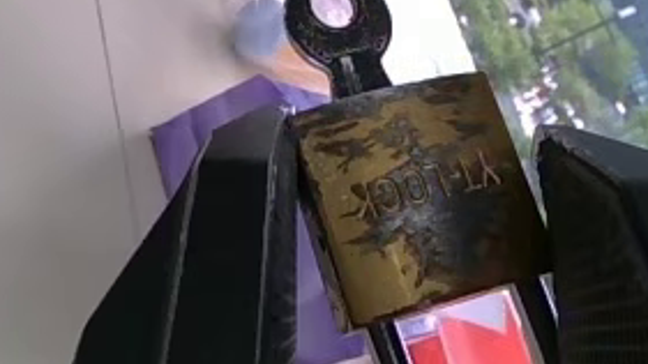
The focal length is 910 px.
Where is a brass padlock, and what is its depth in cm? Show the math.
Position in the image: (418, 194)
Edge pixels: (313, 223), (519, 165)
Size in the image = √((519 − 313)² + (223 − 165)²) = 214 px
Physical size ≈ 2.4 cm
Distance = focal length × physical size / size in the image = 910 × 2.4 / 214 = 10.2 cm
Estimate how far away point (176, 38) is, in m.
0.414
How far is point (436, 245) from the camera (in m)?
0.095
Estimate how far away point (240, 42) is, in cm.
44.4
